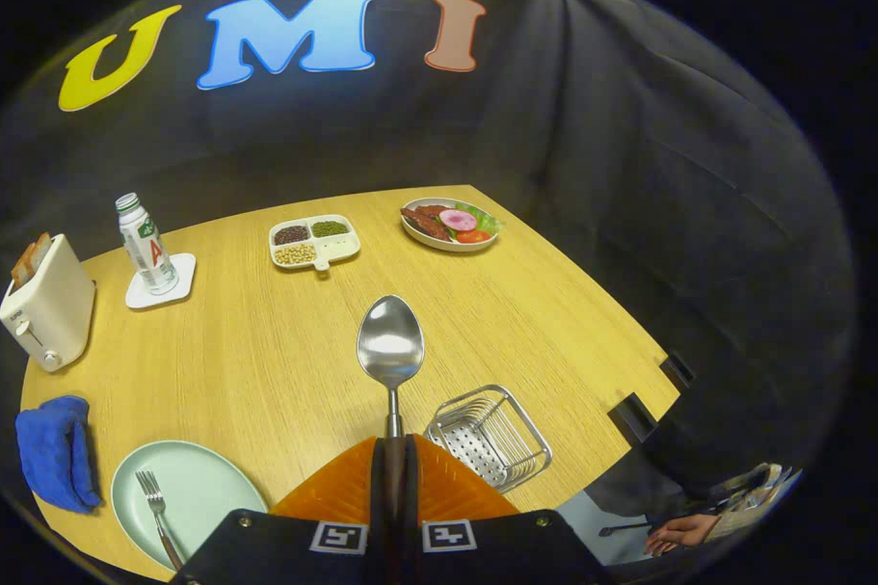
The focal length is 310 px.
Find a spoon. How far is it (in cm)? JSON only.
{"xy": [391, 348], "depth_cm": 17.4}
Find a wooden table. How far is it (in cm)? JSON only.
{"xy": [545, 314], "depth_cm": 45.3}
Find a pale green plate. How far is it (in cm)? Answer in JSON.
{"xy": [199, 483], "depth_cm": 21.6}
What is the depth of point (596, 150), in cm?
57.7
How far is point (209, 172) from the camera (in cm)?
49.9
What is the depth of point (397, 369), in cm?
16.9
